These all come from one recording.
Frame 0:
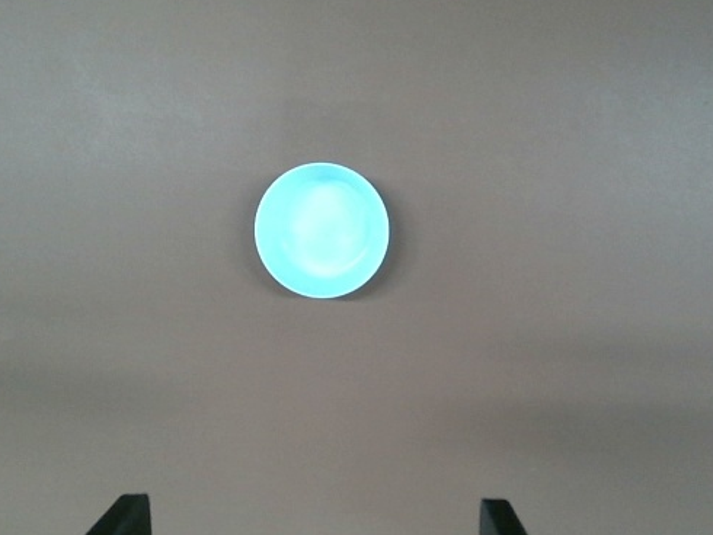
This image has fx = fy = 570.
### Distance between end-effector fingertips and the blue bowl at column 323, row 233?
Approximately 39.9 centimeters

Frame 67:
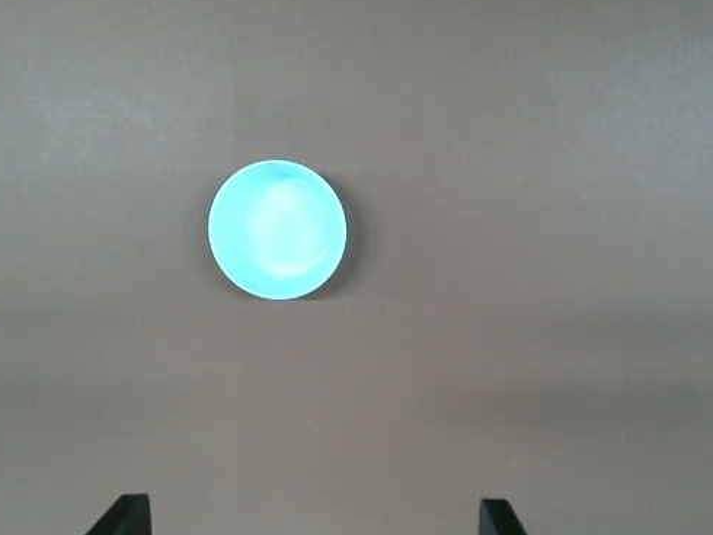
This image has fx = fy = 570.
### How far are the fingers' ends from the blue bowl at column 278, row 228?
Approximately 39.0 centimeters

